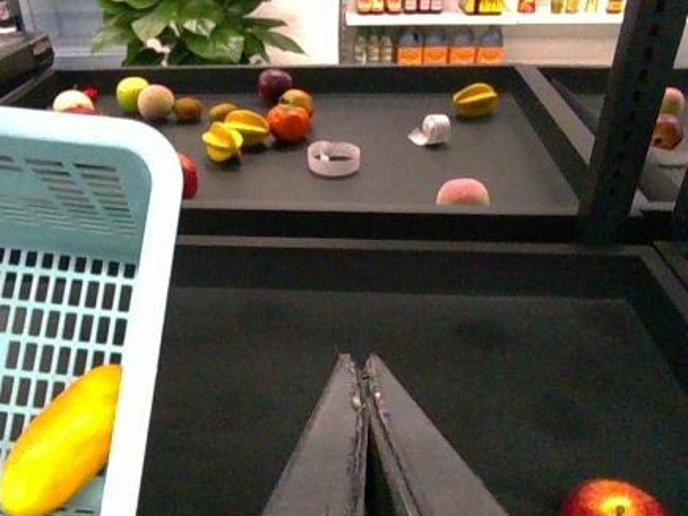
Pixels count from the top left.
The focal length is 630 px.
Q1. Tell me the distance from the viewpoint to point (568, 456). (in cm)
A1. Approximately 62.9 centimetres.

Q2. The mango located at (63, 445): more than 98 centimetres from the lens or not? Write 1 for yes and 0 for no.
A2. 0

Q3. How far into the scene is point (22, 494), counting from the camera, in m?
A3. 0.404 metres or so.

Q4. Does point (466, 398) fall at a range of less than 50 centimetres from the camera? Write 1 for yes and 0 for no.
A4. 0

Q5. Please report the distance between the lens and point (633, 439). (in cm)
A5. Its depth is about 65.0 centimetres.

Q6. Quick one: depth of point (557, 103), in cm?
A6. The camera is 127.2 centimetres from point (557, 103).

